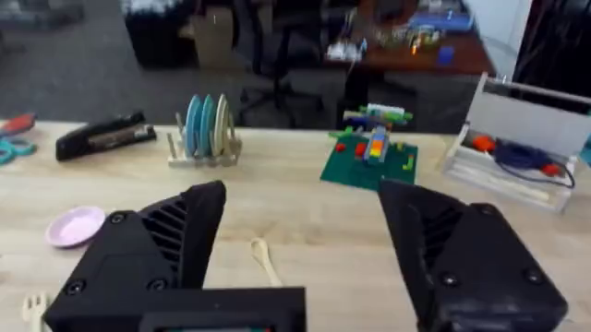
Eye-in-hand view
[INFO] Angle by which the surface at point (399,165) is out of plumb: 87°
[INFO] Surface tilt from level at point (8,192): 0°
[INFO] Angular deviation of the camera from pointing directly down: 52°
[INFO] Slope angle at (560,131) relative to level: 84°
